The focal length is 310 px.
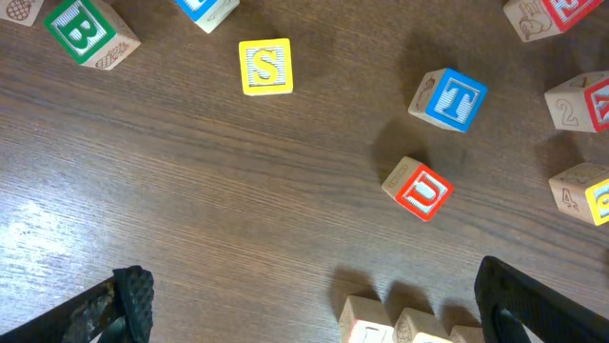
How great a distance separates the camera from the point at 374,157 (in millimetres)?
228

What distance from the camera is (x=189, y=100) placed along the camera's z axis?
0.215 metres

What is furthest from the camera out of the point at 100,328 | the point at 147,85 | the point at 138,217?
the point at 138,217

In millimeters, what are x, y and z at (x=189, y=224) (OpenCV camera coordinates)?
(-88, 40, 235)

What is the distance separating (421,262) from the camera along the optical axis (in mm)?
248

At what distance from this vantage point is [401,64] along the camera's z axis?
21.5 cm

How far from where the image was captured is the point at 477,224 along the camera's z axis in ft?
0.795

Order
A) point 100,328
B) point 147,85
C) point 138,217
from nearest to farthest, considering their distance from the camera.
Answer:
point 100,328
point 147,85
point 138,217

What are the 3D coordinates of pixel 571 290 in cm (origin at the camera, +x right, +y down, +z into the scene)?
(22.5, 10.0, 25.8)

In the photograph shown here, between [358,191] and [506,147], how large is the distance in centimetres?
11.6

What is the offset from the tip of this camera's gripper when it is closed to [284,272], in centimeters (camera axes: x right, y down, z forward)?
(-1.6, 4.6, 15.1)

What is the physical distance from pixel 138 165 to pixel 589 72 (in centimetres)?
32.6

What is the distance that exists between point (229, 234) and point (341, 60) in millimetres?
152

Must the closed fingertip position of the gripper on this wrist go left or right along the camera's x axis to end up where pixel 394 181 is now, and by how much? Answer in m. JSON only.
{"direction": "right", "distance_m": 0.064}

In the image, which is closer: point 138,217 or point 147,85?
point 147,85

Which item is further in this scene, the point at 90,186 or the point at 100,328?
the point at 90,186

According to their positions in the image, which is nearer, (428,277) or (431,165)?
(431,165)

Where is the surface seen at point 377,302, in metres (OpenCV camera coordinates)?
(0.059, 0.107, 0.252)

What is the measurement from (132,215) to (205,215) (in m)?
0.054

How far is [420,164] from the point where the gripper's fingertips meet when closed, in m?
0.135

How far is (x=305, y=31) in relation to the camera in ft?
0.683

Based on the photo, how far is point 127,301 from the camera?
0.254 feet

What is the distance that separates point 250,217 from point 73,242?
0.138 meters

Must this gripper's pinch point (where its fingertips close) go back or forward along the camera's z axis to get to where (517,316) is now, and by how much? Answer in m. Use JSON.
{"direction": "back", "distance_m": 0.025}

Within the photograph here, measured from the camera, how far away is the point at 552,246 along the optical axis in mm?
249

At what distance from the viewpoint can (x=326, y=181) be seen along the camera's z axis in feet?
0.758

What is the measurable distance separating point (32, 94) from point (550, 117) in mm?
370
